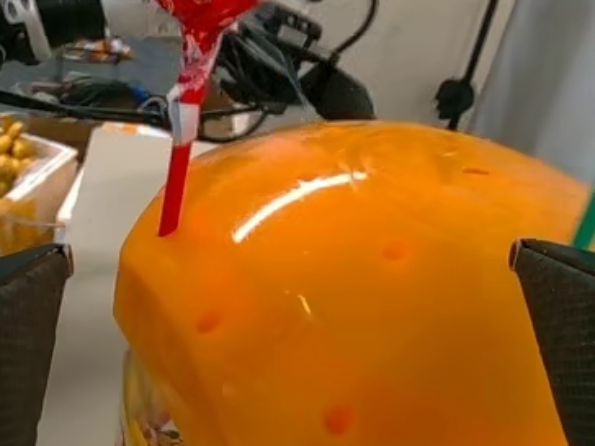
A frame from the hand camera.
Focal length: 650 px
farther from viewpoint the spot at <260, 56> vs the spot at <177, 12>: The spot at <260, 56>.
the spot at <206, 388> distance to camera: 4.6 inches.
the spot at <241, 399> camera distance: 4.4 inches.
